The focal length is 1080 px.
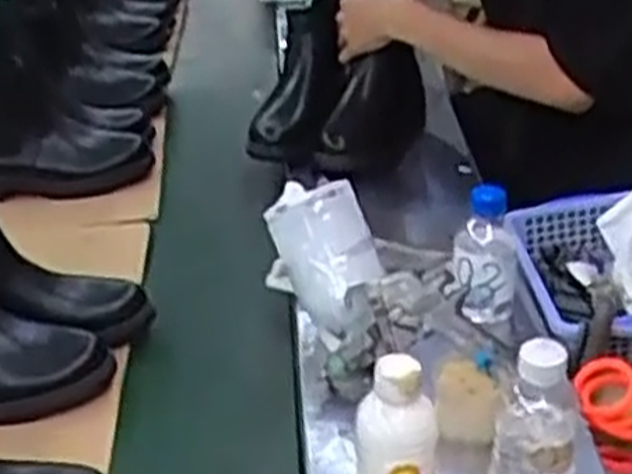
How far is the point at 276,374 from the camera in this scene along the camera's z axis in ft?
3.55

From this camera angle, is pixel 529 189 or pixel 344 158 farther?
pixel 529 189

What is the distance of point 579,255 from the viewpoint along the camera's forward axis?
3.812 ft

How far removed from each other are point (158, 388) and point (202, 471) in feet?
0.30

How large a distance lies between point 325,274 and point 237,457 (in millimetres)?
226

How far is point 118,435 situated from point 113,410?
25mm

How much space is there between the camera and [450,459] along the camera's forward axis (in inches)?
34.07

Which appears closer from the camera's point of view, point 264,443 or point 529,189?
point 264,443

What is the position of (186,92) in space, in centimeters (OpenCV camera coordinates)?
(-19.6, -21.8, 163.2)

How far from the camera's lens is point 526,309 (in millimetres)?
1020

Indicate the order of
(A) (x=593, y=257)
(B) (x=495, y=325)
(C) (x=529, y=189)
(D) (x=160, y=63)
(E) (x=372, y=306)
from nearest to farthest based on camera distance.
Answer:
(E) (x=372, y=306) → (B) (x=495, y=325) → (A) (x=593, y=257) → (C) (x=529, y=189) → (D) (x=160, y=63)

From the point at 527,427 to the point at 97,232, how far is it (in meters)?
0.67

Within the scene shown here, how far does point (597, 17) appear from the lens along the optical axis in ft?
4.28

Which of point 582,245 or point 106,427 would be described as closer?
point 106,427

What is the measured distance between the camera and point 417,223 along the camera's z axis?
125.1 cm

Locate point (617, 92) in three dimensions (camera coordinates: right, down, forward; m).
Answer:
(0.382, -0.183, 1.379)

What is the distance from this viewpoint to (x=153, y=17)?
74.25 inches

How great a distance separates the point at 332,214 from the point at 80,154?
1.782ft

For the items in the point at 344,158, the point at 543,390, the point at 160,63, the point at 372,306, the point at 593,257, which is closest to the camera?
the point at 543,390

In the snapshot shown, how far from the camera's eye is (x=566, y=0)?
1.35 m

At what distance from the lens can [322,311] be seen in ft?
3.10

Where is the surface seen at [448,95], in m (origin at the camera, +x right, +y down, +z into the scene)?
(0.180, -0.192, 1.475)

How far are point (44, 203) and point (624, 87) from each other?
748mm
